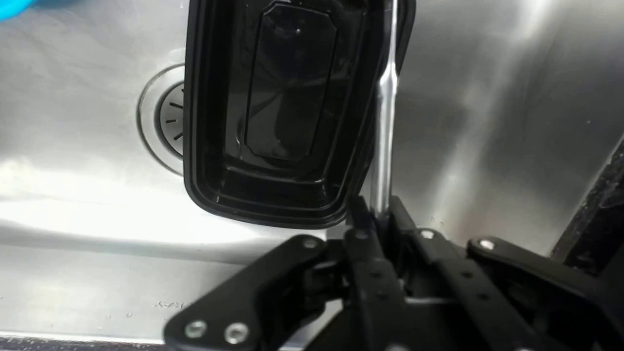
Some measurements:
Q: Give me the depth of point (598, 105).
A: About 24.1cm.
Q: distance camera point (92, 222)
A: About 36.0cm.
Q: Let me know the depth of point (261, 269).
A: About 10.6cm.
Q: i need the depth for point (418, 238)
A: About 12.7cm.
Q: Compute the depth of point (217, 57) in camera coordinates.
A: About 26.4cm.
